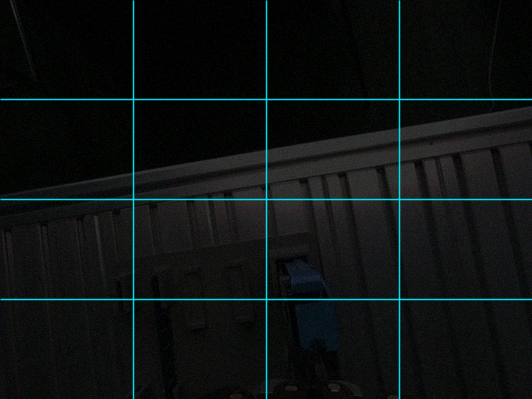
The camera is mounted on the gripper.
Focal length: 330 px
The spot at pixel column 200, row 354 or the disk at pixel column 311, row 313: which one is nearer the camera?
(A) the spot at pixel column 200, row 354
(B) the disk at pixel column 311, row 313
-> B
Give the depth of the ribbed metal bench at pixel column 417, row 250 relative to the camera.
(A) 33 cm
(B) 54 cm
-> A
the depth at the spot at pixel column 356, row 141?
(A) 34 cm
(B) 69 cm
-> A
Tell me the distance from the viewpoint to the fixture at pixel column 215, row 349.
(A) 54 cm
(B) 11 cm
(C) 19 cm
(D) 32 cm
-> D
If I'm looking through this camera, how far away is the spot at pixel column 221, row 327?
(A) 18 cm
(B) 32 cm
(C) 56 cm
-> B
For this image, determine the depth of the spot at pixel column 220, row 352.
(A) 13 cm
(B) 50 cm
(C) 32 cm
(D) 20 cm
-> C
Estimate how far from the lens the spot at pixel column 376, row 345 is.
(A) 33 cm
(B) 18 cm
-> A
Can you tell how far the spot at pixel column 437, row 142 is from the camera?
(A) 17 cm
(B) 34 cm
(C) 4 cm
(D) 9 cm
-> B
